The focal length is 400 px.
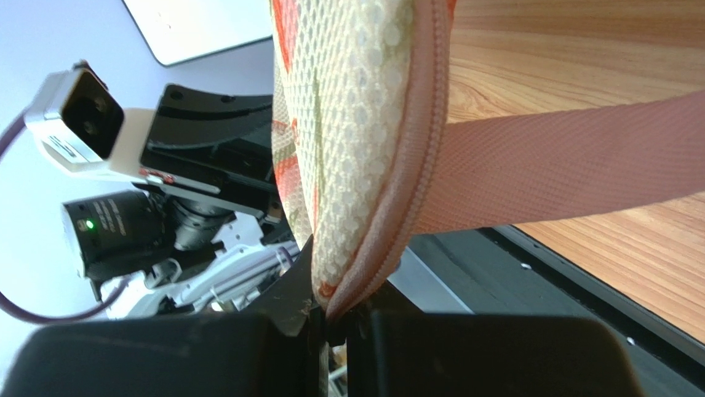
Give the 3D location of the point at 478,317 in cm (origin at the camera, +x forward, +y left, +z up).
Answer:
(3.4, -1.1, -1.0)

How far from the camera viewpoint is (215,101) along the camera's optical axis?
259 mm

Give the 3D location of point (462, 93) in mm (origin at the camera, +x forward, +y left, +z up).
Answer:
(239, -66, 63)

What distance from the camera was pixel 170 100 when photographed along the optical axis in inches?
9.82

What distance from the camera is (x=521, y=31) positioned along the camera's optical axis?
17.4 centimetres

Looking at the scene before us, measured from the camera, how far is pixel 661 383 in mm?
197

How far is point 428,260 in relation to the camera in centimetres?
47.0

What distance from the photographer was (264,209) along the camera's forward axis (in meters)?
0.272

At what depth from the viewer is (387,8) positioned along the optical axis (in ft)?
0.214

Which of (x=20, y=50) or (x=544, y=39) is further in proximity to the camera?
(x=20, y=50)

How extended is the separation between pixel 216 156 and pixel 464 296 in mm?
280

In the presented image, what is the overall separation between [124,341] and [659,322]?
22.4 centimetres

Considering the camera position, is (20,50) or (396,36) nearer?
(396,36)

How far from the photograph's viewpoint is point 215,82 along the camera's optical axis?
718 millimetres

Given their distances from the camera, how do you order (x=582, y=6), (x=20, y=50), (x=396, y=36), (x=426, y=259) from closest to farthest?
(x=396, y=36)
(x=582, y=6)
(x=426, y=259)
(x=20, y=50)

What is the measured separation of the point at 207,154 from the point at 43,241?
0.656 metres

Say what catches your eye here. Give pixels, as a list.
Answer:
- pink strap (581, 158)

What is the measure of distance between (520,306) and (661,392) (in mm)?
104
